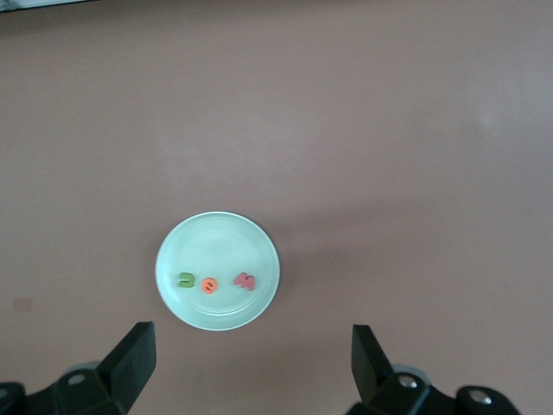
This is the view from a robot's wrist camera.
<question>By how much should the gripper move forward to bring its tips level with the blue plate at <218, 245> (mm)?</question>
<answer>About 394mm, forward only.</answer>
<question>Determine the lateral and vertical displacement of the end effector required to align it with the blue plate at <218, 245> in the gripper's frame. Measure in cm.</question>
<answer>It's 8.7cm left and 4.8cm down.</answer>
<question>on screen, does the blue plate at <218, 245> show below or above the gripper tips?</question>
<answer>The blue plate at <218, 245> appears above the gripper tips in the camera image.</answer>
